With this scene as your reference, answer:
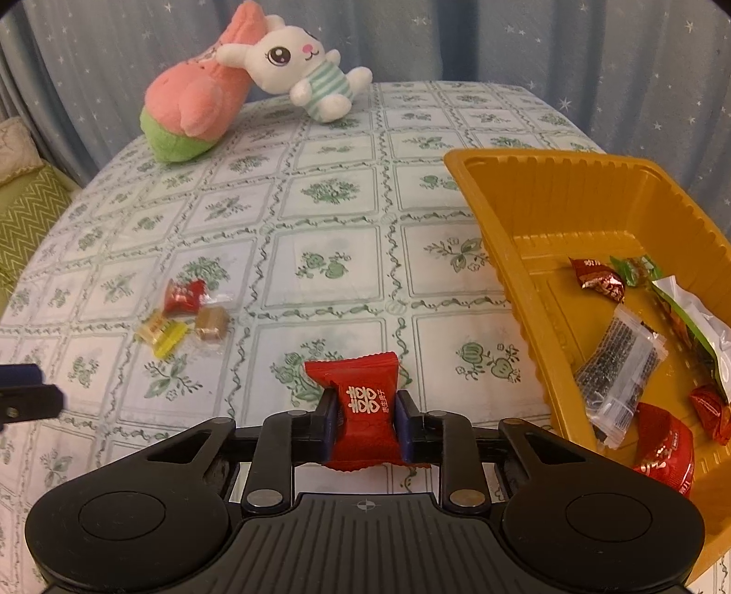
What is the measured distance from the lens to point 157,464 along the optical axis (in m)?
0.058

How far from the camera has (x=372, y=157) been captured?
1.111ft

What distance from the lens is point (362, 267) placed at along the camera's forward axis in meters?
0.243

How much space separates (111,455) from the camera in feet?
0.540

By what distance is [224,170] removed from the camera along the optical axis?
14.33 inches

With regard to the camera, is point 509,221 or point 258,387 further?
point 509,221

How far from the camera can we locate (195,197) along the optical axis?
0.335 metres

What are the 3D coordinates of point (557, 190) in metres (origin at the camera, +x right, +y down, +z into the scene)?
(0.146, -0.083, 0.228)

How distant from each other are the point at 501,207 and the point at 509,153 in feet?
0.136

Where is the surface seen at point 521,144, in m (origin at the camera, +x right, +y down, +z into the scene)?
(0.181, -0.181, 0.348)

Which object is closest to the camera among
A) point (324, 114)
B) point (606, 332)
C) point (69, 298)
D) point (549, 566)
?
point (549, 566)

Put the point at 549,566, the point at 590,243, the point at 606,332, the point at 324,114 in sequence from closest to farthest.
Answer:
the point at 549,566, the point at 606,332, the point at 590,243, the point at 324,114

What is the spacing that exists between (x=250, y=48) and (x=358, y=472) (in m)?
0.456

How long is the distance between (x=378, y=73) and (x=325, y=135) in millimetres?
302

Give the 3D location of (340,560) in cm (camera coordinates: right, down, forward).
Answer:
(-0.4, 3.9, 4.1)

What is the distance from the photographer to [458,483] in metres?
0.060

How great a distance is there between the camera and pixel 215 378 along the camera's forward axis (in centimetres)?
19.8

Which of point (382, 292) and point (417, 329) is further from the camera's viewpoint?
point (382, 292)

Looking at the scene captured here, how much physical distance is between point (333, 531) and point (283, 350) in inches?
6.53

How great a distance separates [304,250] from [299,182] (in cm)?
10.0

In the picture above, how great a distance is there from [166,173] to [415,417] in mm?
460

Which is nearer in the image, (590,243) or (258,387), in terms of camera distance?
(258,387)

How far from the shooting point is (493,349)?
0.192m
